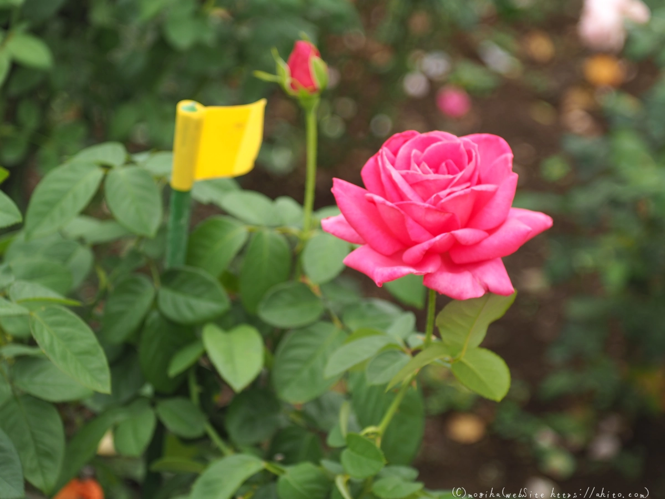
- Is the spot at pixel 257,278 at a shallower depth than the serrated leaf at 71,346? Return JSON.
- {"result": false}
- Estimate the distance between the camera and the garden stake. I need it in inches. Return JSON.
- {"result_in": 22}
- Does the spot at pixel 195,291 fall at a range of less than 50 in from the camera? Return JSON.
- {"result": true}
- What distance is there between the thorny stem at 310,161 and the serrated leaf at 71,346, in inches? Return JSON.
- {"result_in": 7}
- Where along the depth axis is the rose petal at 388,265, counting from the camera, in inches? Return JSON.
- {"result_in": 18}
- Measure the straight-line distance from the pink rose at 436,212 to the garden stake at 208,157. I need it in inches. Return JSON.
- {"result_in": 7}
